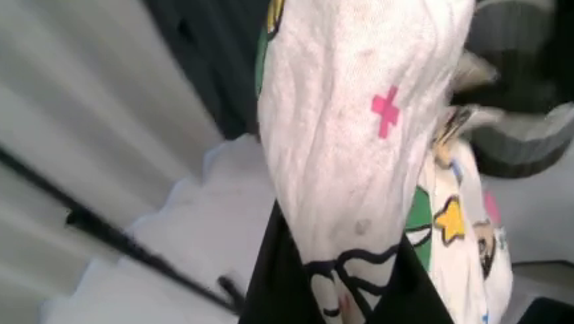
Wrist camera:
pixel (x=218, y=148) observed depth - 5.5 ft
depth to pixel (x=208, y=221) - 5.0 ft
depth of pixel (x=137, y=110) - 4.4 ft
viewer distance to pixel (x=66, y=137) - 4.1 ft
camera-to-pixel (x=122, y=195) distance - 4.9 ft
pixel (x=183, y=170) camera distance - 5.2 ft
